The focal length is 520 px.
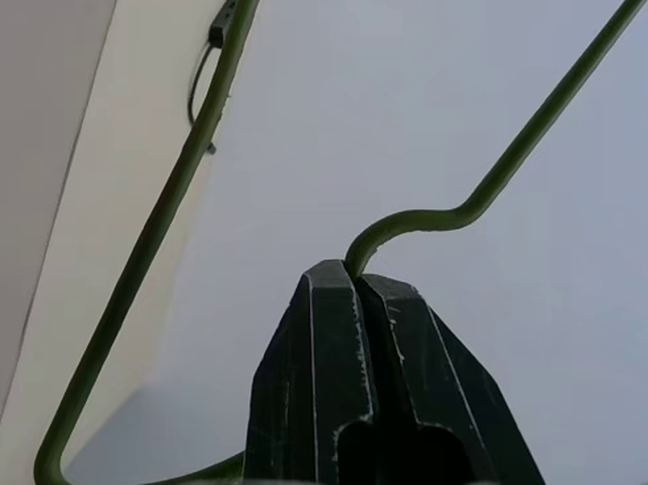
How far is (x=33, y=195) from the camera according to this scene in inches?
11.09

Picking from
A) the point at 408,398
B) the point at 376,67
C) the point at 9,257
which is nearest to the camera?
the point at 408,398

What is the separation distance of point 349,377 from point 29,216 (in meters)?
0.280

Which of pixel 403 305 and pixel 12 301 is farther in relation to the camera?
pixel 12 301

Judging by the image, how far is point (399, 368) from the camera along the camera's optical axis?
65mm

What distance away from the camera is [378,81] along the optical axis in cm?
62.7

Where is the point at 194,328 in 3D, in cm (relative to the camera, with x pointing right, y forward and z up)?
(-16.4, 65.4, -11.0)

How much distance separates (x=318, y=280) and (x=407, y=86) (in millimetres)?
586

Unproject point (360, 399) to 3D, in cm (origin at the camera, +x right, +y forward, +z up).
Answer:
(0.4, 6.1, -1.8)

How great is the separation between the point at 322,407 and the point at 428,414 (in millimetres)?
12

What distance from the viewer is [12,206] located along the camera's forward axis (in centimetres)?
26.5

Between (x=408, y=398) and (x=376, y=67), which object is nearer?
(x=408, y=398)

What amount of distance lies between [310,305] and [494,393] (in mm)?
27

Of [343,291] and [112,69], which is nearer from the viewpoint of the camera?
[343,291]

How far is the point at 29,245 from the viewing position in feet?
0.969

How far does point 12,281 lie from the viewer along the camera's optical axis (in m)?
0.289

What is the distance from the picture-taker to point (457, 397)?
63 mm

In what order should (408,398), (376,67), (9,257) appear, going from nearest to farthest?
(408,398) → (9,257) → (376,67)

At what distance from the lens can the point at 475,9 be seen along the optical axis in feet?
2.003

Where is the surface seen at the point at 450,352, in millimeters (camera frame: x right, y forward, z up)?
(17, 69, -15)

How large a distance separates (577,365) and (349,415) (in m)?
0.687

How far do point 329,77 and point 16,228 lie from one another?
0.433m

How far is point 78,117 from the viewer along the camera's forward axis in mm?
299
